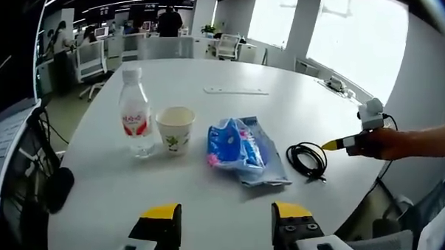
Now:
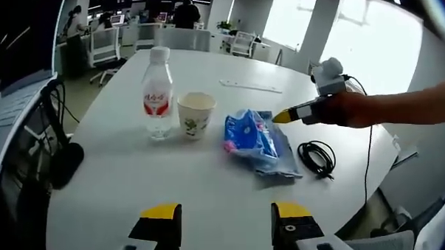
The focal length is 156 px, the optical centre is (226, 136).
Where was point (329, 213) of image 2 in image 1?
[325, 215]
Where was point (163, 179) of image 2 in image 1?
[149, 198]
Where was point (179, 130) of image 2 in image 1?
[162, 147]
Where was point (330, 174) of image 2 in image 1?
[321, 176]
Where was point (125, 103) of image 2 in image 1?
[109, 122]
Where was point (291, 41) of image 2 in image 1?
[276, 40]
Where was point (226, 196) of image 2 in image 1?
[213, 211]
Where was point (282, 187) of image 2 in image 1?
[271, 196]
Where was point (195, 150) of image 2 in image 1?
[179, 165]
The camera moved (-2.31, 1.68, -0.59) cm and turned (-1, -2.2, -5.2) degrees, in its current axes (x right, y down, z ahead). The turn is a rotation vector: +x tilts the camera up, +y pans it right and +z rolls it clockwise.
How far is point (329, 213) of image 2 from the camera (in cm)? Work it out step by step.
Same point in image 1: (325, 215)
Lens distortion: too large to triangulate
Estimated depth ≈ 23.9 cm
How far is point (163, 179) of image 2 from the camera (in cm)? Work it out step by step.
Same point in image 1: (149, 198)
Lens distortion: too large to triangulate
Estimated depth ≈ 23.2 cm
